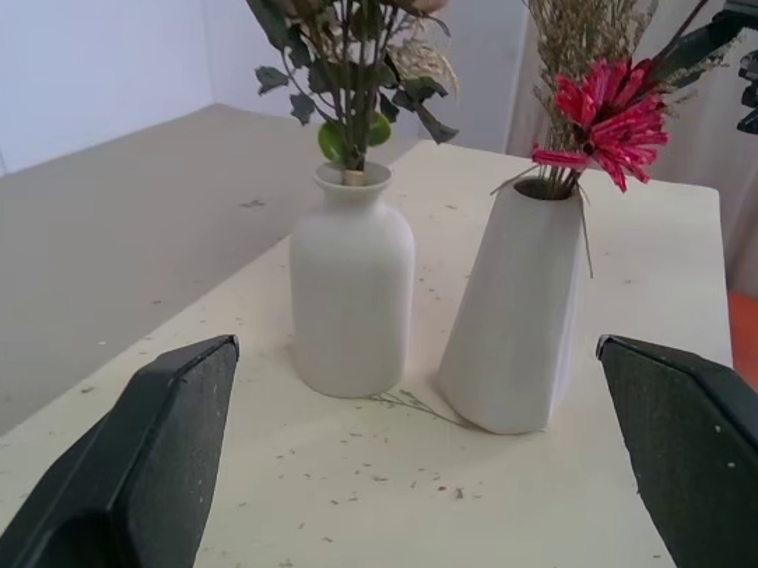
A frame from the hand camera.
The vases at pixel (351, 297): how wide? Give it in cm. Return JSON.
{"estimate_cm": 7.6}
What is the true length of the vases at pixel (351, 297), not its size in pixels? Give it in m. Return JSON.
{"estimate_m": 0.139}
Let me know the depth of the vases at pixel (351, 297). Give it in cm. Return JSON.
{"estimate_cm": 31.6}
